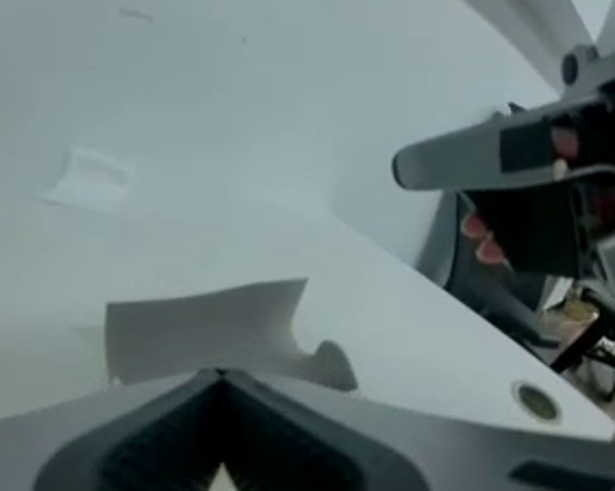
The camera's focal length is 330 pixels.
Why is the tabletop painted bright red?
It isn't red; it's whitish.
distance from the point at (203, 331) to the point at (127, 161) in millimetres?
360 mm or so.
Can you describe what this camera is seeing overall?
A gripper's dark jaws sit at the bottom edge, above a pale tabletop with a curved grey object on it and a fainter pale shape farther back. On the right, someone's fingers are partly visible around a grey and black device. Beyond the table's edge there is a dark chair and some clutter.
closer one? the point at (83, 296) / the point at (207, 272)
Pretty sure it's the point at (83, 296).
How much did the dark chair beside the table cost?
I can't tell the chair's price from a photo.
